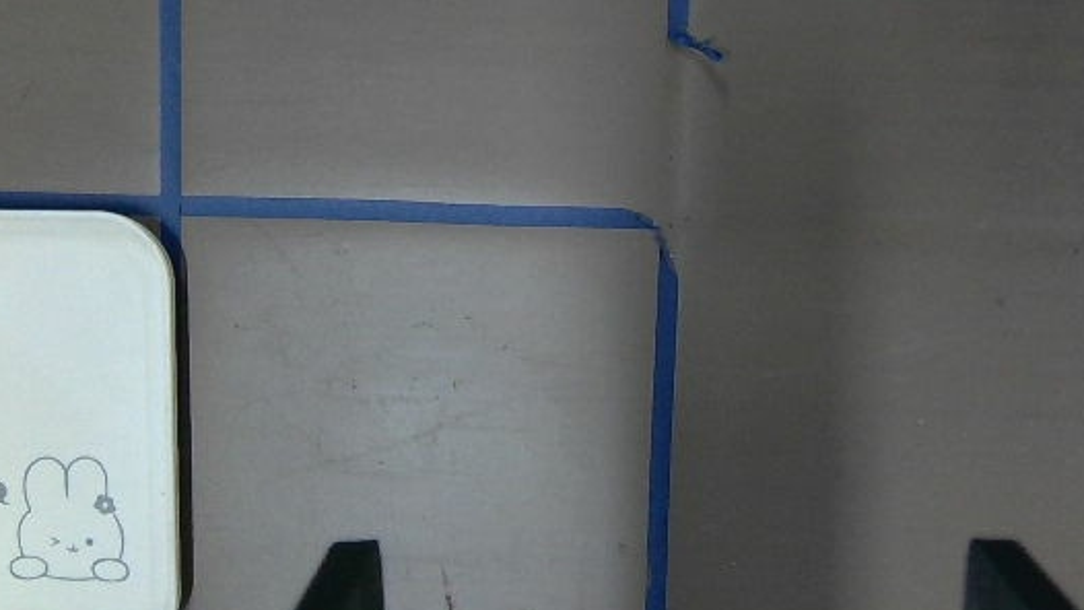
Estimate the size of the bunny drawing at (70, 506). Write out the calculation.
Actual span ≈ 5.9 cm
Edge pixels: (70, 464), (70, 580)
Apparent span = 580 − 464 = 116 px
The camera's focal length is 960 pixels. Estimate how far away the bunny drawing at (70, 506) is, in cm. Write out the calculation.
Distance = focal length × actual span ÷ apparent span = 960 × 5.9 ÷ 116 = 48.8 cm
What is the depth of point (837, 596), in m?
0.473
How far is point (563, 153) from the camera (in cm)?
45.7
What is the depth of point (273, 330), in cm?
46.6
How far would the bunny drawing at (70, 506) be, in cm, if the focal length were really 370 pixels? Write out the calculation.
Distance = focal length × actual span ÷ apparent span = 370 × 5.9 ÷ 116 = 18.8 cm
